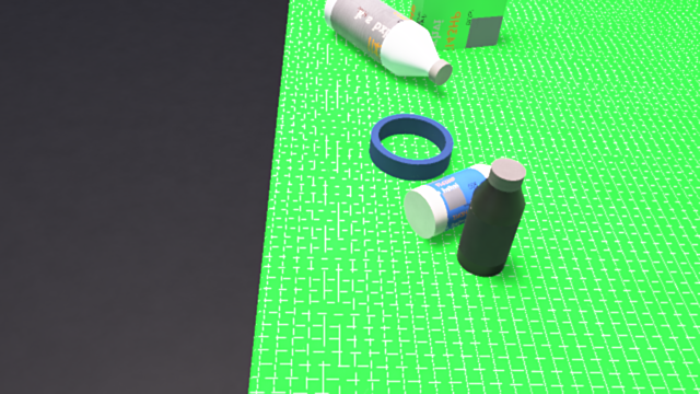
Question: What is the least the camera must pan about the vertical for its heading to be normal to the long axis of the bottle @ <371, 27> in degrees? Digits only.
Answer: 52

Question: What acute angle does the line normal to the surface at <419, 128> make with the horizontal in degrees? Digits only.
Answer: 0

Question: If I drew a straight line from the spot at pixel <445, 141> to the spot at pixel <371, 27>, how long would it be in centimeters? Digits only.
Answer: 21.2

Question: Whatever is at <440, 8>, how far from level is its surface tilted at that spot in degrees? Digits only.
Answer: 90

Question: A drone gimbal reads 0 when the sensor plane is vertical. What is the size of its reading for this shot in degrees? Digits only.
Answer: 42

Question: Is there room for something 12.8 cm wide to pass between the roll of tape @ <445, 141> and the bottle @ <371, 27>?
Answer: nope

